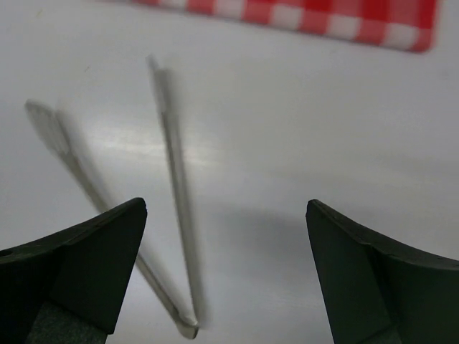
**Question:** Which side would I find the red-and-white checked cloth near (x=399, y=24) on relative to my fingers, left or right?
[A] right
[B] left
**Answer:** A

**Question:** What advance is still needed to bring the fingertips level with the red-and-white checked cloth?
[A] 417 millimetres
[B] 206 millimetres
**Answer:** B

